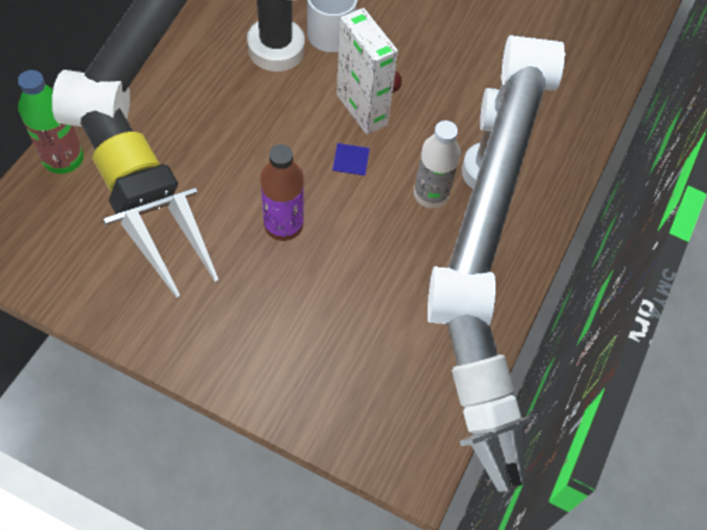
Query: What is the depth value of the bottle at 282,195?
A: 0.70 m B: 1.19 m C: 2.00 m D: 3.38 m
Result: B
Query: What's the distance from my viewpoint to the tile at 351,159?
A: 1.36 m B: 0.77 m
Result: A
Query: I need to know if the mug at 328,2 is closer than 0.78 m to the camera.
A: No B: Yes
Result: A
Query: Tell me if the point at 592,223 is nearer to the camera than 1 m.
A: No B: Yes
Result: A
Query: Camera distance of the point at 191,240?
A: 0.71 m B: 1.15 m
Result: B
Query: What distance is there between the bottle at 282,195 and the tile at 351,159?
A: 0.47 m B: 0.21 m C: 0.32 m
Result: B
Query: Using depth, how far is the mug at 328,2 from the point at 94,73?
A: 0.47 m B: 0.33 m C: 0.66 m D: 0.24 m
Result: A
